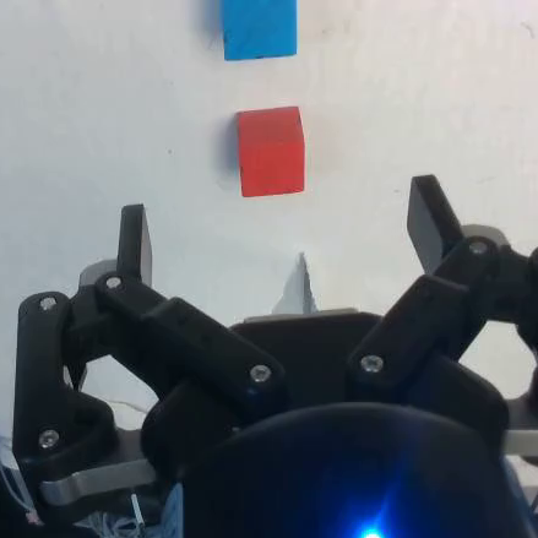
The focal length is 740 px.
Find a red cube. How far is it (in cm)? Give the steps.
Position in the image: (271, 134)
Opposite edges: (268, 110), (275, 194)
Size in pixels = √((275 - 268)² + (194 - 110)²) = 84 px
True size ≈ 6.6 cm
Depth = focal length · true size / size in pixels = 740 · 6.6 / 84 = 58.1 cm
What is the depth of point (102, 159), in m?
0.630
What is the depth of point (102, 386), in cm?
85.5
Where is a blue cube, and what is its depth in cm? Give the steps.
Position in the image: (260, 27)
Opposite edges: (223, 30), (295, 30)
Size in pixels = 295 - 223 = 72 px
True size ≈ 4.7 cm
Depth = focal length · true size / size in pixels = 740 · 4.7 / 72 = 48.3 cm
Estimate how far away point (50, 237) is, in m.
0.694
